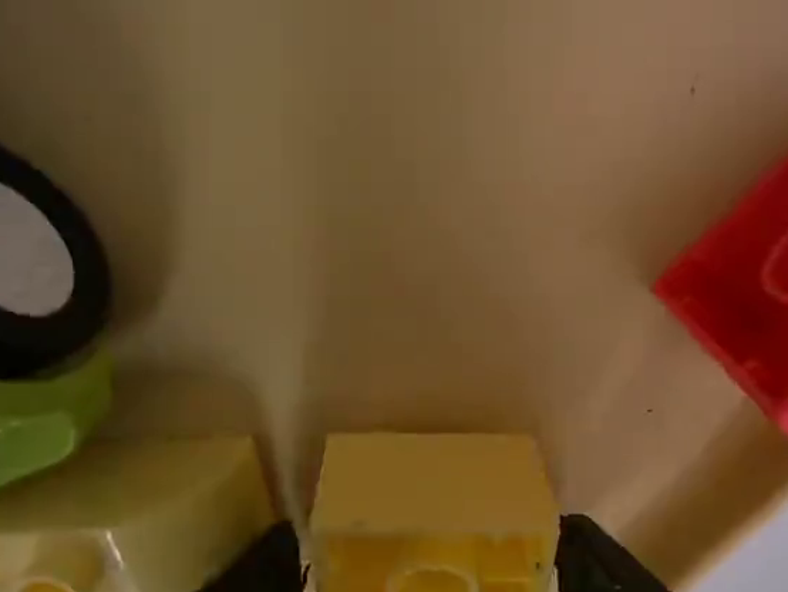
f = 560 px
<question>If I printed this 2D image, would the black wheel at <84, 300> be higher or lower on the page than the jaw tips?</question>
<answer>Higher</answer>
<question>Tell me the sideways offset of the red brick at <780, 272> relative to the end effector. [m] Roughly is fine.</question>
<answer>Right: 0.04 m</answer>
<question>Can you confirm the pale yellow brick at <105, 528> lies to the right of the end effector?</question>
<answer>No</answer>
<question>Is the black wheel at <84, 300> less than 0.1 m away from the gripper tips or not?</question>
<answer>Yes</answer>
